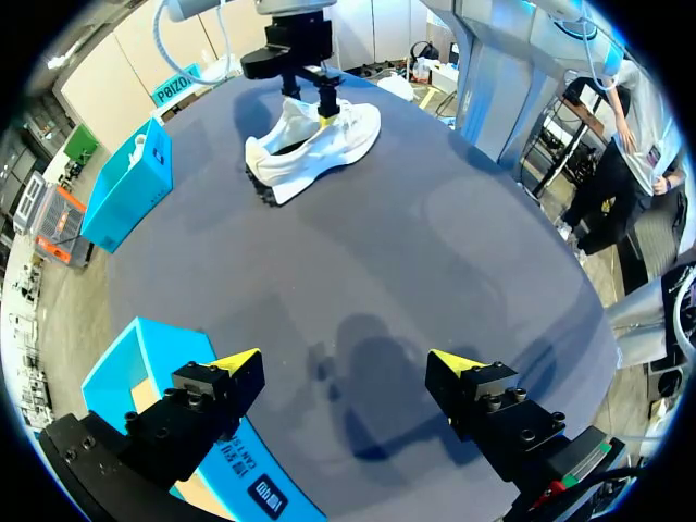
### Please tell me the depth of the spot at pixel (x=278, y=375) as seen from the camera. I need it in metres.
roughly 0.282 metres

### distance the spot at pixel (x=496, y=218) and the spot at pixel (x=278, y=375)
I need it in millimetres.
roughly 429 millimetres

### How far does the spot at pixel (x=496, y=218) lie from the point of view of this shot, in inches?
roughly 13.1 inches

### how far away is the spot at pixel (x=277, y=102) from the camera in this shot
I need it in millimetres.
roughly 534 millimetres

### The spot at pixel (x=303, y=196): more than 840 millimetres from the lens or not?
no

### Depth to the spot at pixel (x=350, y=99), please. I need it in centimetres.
roughly 49.6 centimetres

